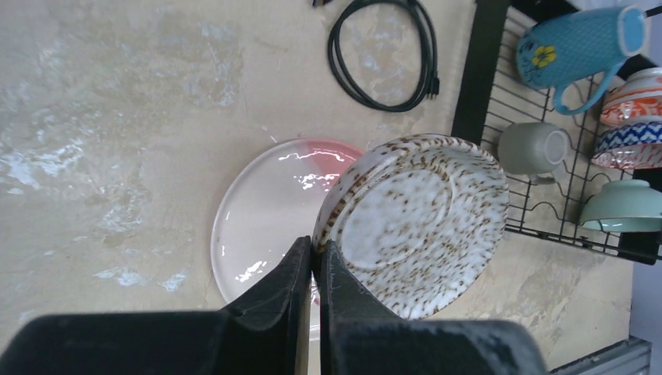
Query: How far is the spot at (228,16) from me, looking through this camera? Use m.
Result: 0.307 m.
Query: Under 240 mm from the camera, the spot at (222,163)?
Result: No.
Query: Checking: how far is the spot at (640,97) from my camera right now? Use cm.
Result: 46.9 cm.
